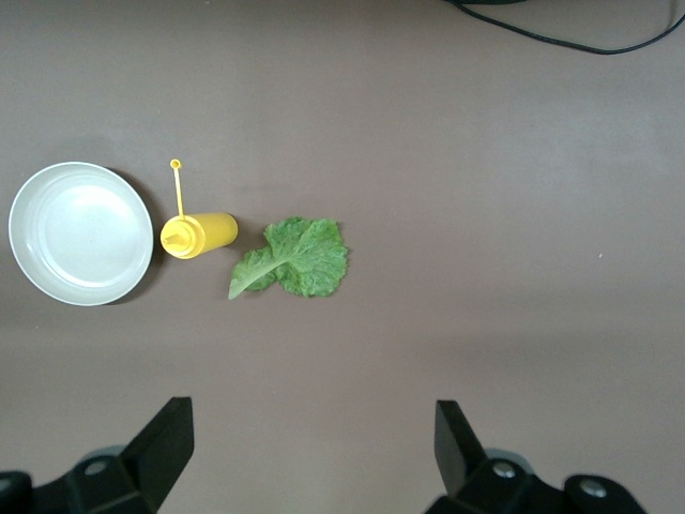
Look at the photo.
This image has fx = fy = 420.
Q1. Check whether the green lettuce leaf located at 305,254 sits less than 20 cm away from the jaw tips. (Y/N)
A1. N

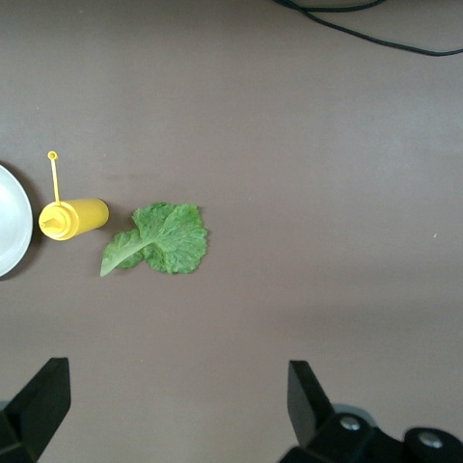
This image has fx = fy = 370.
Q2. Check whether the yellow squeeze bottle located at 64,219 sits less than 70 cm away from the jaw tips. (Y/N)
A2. Y

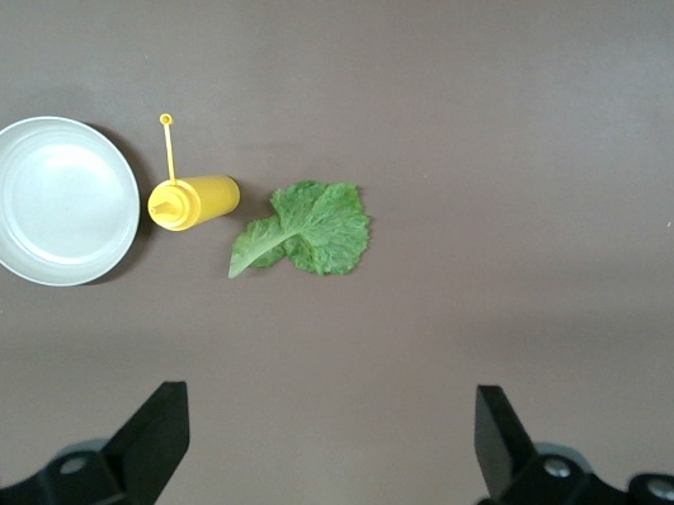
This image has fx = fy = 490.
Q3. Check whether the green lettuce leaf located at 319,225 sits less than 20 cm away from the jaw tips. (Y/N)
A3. N

